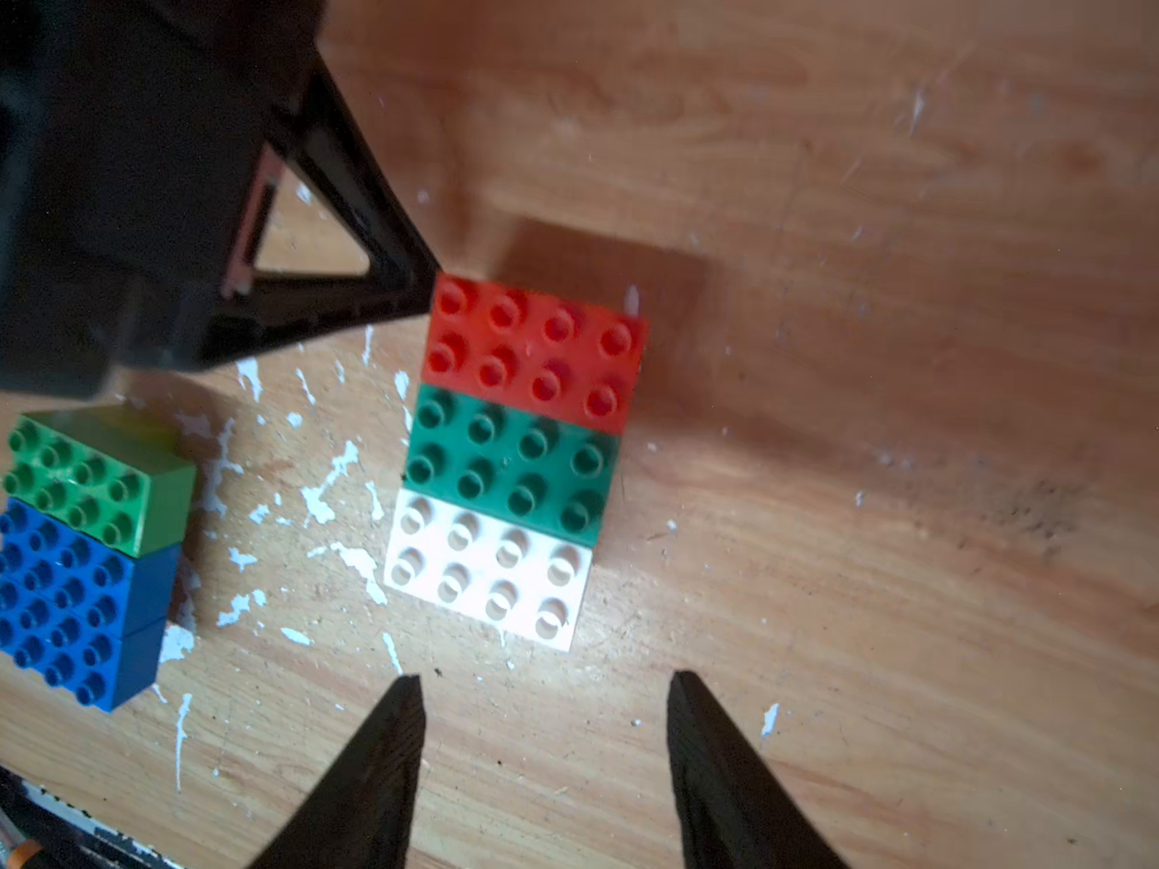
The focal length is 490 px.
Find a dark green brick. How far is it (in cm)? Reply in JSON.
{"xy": [521, 466], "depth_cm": 14.2}
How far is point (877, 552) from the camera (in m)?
0.16
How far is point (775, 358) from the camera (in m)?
0.16
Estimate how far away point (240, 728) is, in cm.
22.8
